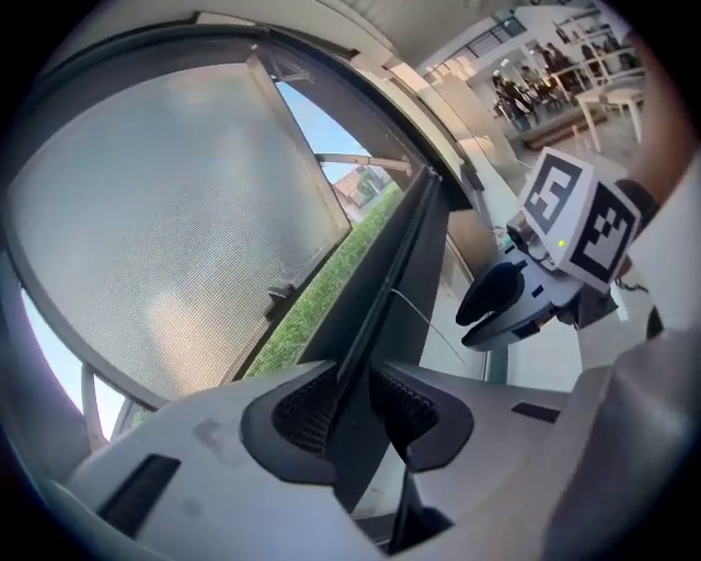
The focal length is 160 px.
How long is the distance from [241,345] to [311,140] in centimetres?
65.6

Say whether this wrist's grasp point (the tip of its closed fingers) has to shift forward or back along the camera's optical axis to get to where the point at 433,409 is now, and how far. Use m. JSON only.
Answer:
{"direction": "back", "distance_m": 0.060}

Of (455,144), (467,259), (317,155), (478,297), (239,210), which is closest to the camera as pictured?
(478,297)

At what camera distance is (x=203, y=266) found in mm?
297

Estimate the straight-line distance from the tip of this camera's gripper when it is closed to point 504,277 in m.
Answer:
0.173

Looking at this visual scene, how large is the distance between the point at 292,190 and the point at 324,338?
521 mm

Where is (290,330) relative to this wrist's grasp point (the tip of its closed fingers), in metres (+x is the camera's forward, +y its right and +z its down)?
(0.809, -0.384, 0.248)

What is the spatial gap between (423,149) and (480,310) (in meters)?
0.415

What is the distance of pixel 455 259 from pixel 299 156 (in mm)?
699

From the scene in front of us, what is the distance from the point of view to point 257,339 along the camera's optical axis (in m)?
0.370

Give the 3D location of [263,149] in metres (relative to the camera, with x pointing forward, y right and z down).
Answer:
(0.380, -0.270, -0.386)

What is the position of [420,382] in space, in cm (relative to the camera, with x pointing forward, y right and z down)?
(6.4, 2.9, 4.6)

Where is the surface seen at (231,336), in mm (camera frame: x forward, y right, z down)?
(338, -300, 141)

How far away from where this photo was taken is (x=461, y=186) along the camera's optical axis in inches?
14.87

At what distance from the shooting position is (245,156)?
347 mm

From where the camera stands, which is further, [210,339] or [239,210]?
[239,210]

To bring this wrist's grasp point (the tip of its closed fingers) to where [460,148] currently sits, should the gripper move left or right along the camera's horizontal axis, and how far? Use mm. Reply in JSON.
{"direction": "right", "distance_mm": 1251}

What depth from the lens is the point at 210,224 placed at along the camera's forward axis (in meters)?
0.306

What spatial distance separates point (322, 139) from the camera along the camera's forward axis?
0.442m

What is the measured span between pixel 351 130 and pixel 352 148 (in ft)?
0.176

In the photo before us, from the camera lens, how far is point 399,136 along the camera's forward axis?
33.1cm

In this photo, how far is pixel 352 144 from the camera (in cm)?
42.6

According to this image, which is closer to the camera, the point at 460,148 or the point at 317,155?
the point at 317,155

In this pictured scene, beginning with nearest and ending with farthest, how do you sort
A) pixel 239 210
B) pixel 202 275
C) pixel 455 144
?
1. pixel 202 275
2. pixel 239 210
3. pixel 455 144

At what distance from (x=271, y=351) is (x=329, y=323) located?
924 mm

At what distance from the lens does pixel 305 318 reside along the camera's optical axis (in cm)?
99.3

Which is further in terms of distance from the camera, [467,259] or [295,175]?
[467,259]
